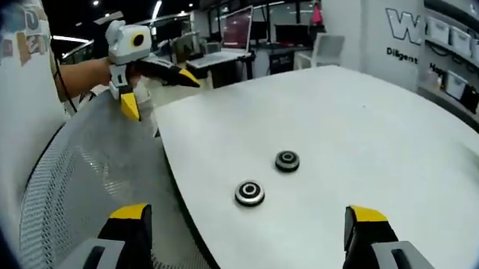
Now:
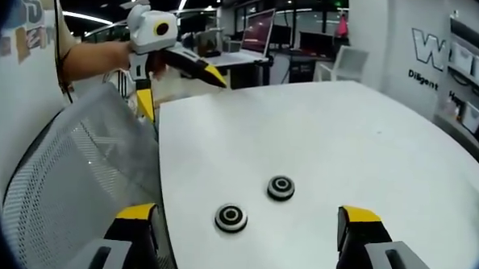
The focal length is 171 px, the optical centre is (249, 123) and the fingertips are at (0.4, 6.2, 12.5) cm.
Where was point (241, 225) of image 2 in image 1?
[260, 197]
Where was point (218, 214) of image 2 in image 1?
[238, 190]
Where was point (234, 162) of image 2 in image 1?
[239, 146]
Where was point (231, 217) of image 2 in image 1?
[250, 192]
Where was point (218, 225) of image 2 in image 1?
[238, 201]
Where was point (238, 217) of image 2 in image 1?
[256, 191]
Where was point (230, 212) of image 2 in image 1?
[248, 187]
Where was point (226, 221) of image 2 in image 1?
[246, 196]
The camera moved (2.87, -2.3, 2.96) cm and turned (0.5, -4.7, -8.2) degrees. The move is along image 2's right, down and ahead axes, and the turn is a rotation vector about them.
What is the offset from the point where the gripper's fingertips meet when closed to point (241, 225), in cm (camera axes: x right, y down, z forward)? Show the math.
Same point in image 1: (260, 197)
Lens distortion: too large to triangulate
Depth ≈ 19.0 cm
Right of the camera ≈ -1.0 cm
Down from the camera ≈ 13.0 cm
Offset = (right, down, depth) - fingertips = (-1.0, 13.0, 19.0) - (0.4, 6.2, 12.5) = (-1.4, 6.8, 6.5) cm
Between the fingers? no
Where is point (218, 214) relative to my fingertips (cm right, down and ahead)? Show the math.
Same point in image 1: (238, 190)
Lens distortion: too large to triangulate
Depth ≈ 20.2 cm
Right of the camera ≈ -4.0 cm
Down from the camera ≈ 12.1 cm
Offset = (right, down, depth) - fingertips = (-4.0, 12.1, 20.2) - (0.4, 6.2, 12.5) = (-4.4, 5.9, 7.7) cm
Between the fingers? no
